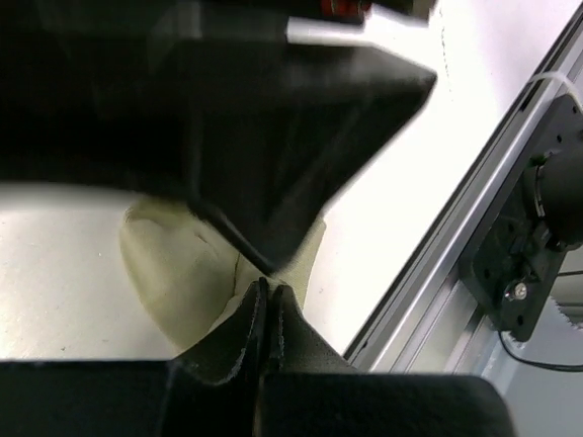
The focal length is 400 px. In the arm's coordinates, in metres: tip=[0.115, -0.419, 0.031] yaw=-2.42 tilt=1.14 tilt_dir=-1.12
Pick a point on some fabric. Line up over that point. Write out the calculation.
Fabric: at (191, 278)
Where the gripper would land: (250, 295)
Offset right in the image ≈ -0.028 m
Offset up in the image ≈ 0.005 m
Image right, in the arm's axes = (cos(yaw), sin(yaw)) = (cos(-2.42), sin(-2.42)) = (-0.751, -0.661)
Image up, in the arm's axes = (-sin(yaw), cos(yaw)) = (0.661, -0.751)
Move = offset right · image right + offset up · image up = -0.028 · (-0.751, -0.661) + 0.005 · (0.661, -0.751) = (0.024, 0.015) m
Goal = tip + move = (0.115, -0.419) + (0.024, 0.015) = (0.139, -0.404) m
Length of the move = √(0.024² + 0.015²) = 0.028 m
Lined up before moving (within 0.02 m)? 0.028 ≥ 0.02, so no
